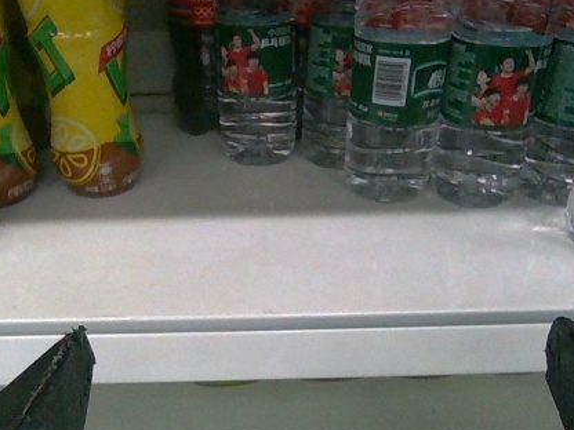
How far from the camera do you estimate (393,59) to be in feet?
1.179

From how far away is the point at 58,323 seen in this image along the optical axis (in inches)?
11.39

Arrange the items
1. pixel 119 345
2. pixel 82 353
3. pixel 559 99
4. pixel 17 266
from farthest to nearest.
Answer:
pixel 559 99 → pixel 17 266 → pixel 119 345 → pixel 82 353

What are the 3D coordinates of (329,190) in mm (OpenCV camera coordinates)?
(32, -18, 431)

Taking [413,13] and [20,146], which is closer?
[413,13]

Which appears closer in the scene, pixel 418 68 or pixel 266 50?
pixel 418 68

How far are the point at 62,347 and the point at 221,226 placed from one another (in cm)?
29.2

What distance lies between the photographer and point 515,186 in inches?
16.24

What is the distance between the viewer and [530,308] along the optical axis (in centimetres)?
30.9

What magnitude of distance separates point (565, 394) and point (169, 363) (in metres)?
0.231

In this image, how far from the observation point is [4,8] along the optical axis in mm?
364

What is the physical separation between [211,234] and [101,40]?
0.145 meters

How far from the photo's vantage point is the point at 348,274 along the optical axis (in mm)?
334

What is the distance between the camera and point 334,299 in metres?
0.312

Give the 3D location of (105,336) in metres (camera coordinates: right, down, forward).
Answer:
(-0.095, 0.064, 0.285)

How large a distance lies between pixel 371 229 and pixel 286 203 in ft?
0.225

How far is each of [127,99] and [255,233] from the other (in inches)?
5.46

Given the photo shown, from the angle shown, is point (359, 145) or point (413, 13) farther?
point (359, 145)

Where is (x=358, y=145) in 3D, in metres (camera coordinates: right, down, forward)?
(0.050, -0.049, 0.399)

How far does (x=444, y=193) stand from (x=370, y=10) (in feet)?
0.471

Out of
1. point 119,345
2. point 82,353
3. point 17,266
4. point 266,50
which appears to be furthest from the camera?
point 266,50

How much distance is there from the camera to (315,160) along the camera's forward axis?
0.471 meters

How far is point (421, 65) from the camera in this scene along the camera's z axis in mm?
360
